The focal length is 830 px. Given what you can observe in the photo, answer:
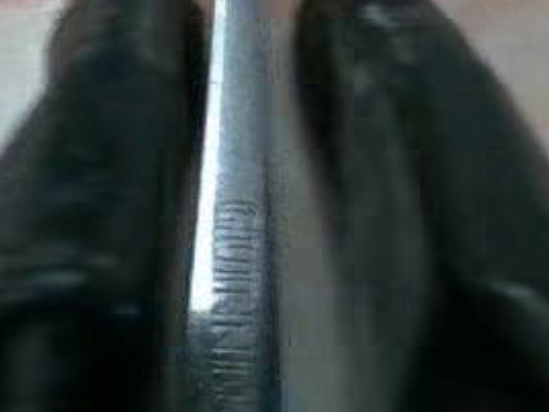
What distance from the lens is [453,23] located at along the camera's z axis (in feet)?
0.33

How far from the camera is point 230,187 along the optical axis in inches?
3.43

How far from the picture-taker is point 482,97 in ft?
0.28

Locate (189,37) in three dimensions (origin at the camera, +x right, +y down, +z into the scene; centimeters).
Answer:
(-1.1, -2.1, 9.7)

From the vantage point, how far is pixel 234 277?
3.23 inches

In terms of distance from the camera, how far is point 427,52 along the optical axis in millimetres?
89

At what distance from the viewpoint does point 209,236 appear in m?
0.08

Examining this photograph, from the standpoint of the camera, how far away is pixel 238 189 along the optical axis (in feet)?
0.29

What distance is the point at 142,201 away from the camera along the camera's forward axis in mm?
73

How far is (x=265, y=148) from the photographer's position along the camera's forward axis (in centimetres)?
9.4
